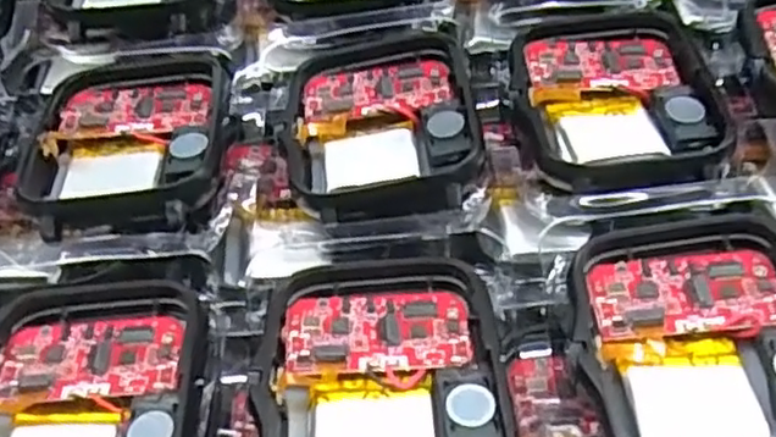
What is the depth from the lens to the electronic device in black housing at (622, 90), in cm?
15.9
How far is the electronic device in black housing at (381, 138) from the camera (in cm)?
15.8
